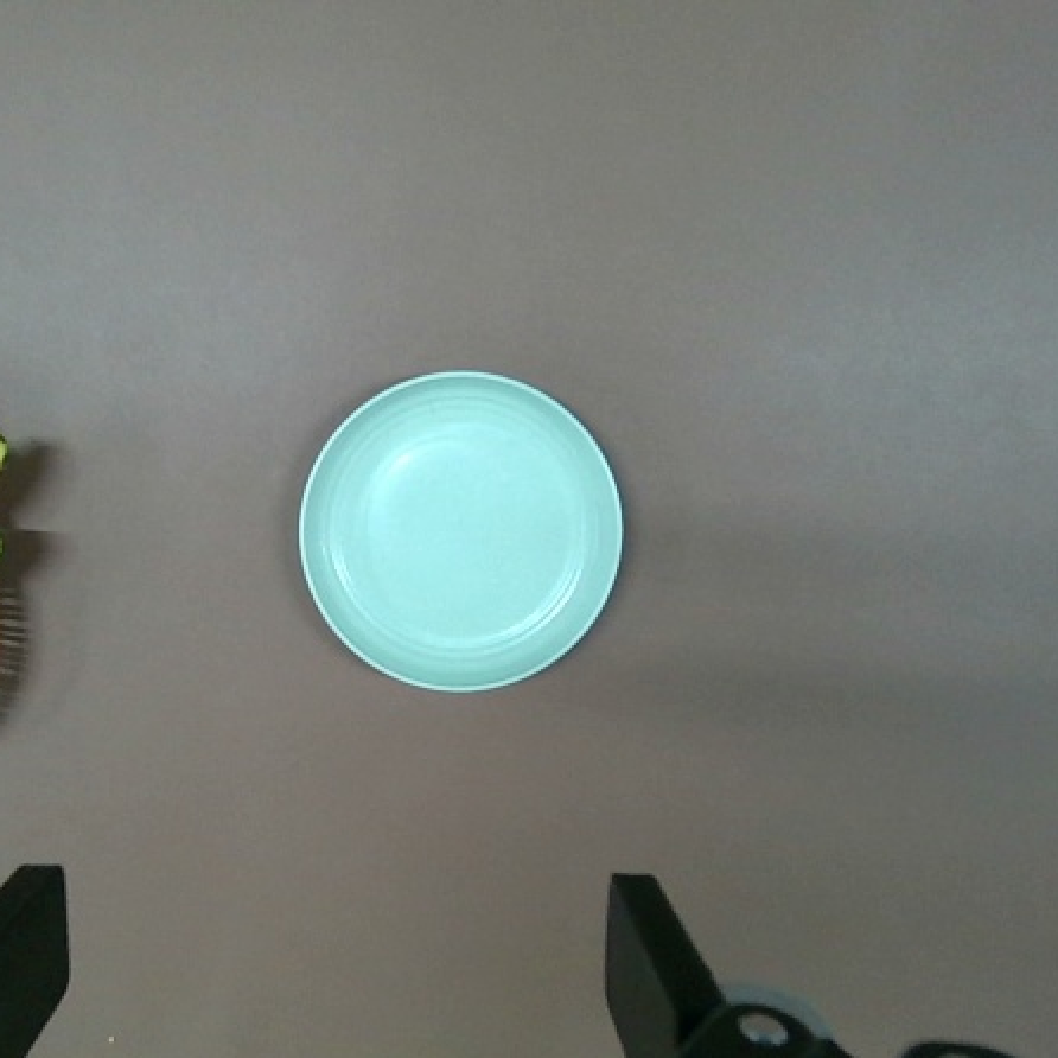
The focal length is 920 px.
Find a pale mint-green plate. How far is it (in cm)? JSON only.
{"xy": [461, 515], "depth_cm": 58.7}
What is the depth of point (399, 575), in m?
0.595
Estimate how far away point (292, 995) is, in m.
0.654
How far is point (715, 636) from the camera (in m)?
0.597
